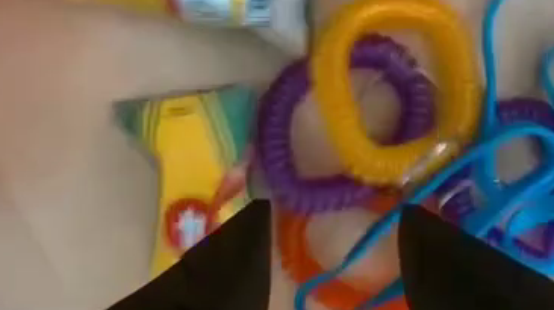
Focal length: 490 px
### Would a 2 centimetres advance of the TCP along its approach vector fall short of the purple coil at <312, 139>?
Yes

